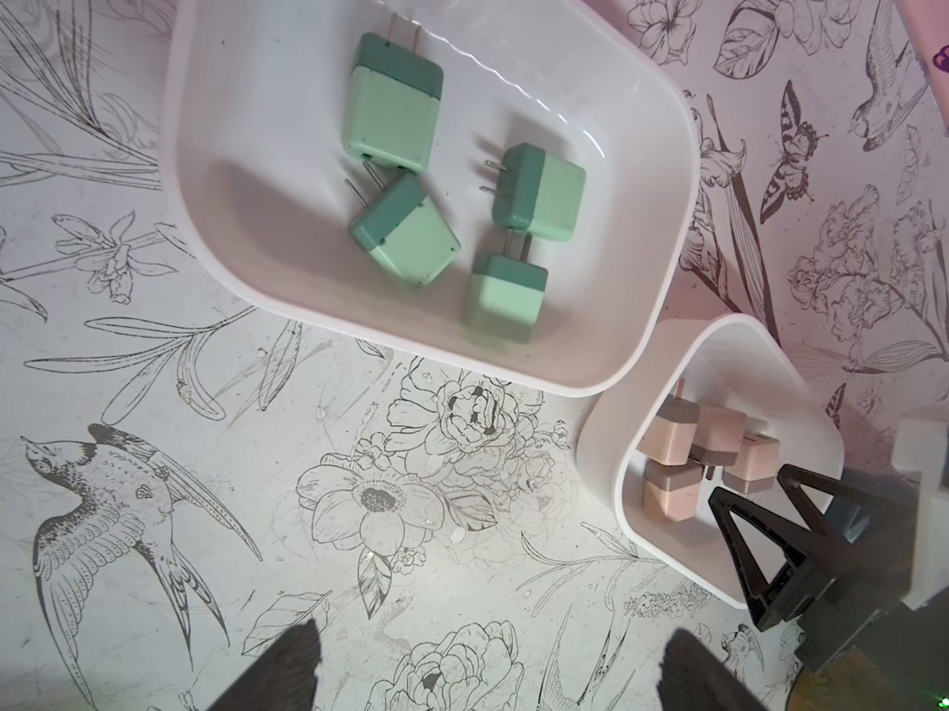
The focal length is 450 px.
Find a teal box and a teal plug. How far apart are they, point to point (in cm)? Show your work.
Teal box: at (394, 94), depth ≈ 21.6 cm
Teal plug: at (399, 229), depth ≈ 23.3 cm
Gap in the image plane ≈ 5.4 cm
Depth gap = 23.3 - 21.6 = 1.7 cm
Total distance = √(gap in the image plane² + depth gap²) = √(5.4² + 1.7²) = 5.7 cm
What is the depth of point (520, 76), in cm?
25.6
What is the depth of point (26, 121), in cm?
18.9
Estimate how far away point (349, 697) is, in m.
0.321
